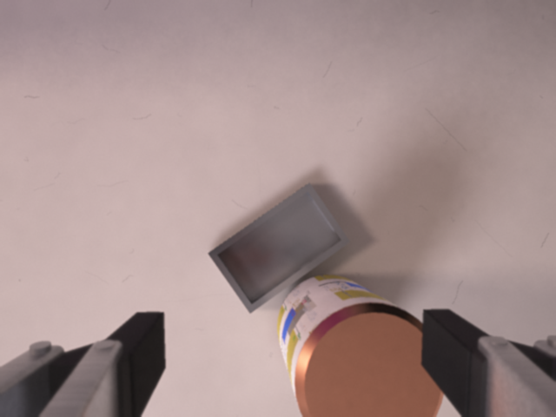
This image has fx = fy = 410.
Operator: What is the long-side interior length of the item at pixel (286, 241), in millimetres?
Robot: about 77 millimetres
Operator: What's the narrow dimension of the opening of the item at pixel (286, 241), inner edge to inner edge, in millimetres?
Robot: about 42 millimetres
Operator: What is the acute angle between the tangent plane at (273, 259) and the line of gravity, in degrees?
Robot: about 90 deg
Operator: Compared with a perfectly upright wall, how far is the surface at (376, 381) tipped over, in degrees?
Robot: about 90 deg
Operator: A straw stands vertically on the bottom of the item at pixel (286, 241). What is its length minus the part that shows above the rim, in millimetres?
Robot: about 8 millimetres
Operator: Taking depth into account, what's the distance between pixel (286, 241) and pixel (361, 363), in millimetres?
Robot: about 120 millimetres
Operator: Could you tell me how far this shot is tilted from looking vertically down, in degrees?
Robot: about 5 deg
